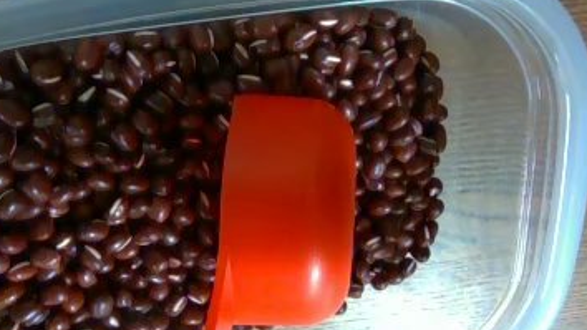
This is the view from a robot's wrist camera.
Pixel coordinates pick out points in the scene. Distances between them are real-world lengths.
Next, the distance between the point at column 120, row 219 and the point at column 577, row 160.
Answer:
Roughly 10.4 centimeters.
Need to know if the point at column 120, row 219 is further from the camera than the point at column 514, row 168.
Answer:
No.
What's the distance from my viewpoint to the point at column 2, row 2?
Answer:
Roughly 9.7 centimeters.
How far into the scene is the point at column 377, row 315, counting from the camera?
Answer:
Roughly 22.2 centimeters.
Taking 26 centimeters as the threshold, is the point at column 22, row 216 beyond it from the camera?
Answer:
No.
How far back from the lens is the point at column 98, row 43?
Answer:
Roughly 11.6 centimeters.
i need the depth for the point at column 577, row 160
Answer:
Roughly 12.5 centimeters.
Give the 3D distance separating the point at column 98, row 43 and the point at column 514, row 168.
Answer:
Roughly 15.8 centimeters.
